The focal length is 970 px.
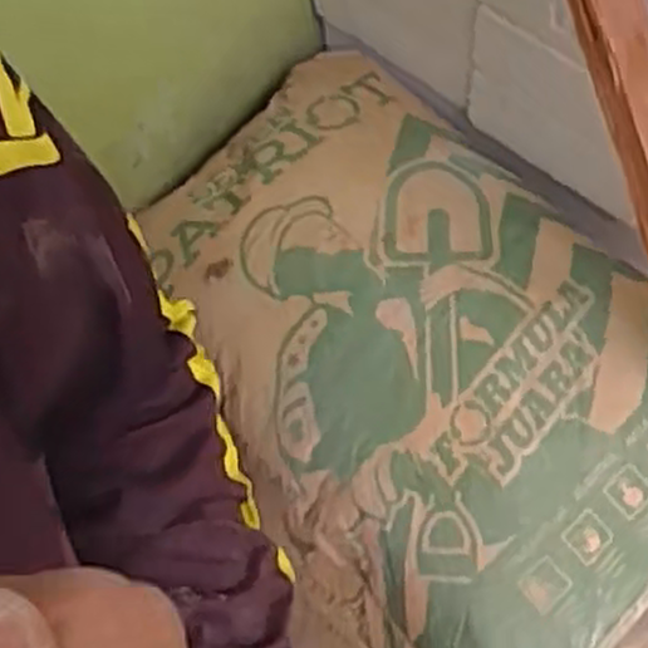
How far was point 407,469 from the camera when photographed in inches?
28.72

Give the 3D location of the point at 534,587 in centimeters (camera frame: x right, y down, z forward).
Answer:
(15.6, 19.3, 69.3)

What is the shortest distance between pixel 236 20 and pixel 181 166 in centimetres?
15.1

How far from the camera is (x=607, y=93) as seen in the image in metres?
0.584

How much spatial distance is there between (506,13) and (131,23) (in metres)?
0.317

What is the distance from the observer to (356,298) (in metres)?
0.767

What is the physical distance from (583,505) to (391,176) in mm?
315

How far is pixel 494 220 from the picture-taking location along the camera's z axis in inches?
31.57

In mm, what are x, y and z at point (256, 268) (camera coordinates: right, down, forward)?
(-53, -45, 808)

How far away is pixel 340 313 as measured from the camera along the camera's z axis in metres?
0.768

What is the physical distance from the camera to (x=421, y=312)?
74.7 centimetres

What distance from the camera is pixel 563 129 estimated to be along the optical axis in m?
0.846

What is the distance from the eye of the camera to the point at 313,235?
812 mm

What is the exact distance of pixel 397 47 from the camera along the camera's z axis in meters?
0.963

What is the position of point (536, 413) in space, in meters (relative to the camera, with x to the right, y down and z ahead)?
(0.161, 0.068, 0.715)

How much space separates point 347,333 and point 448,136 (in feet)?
0.793
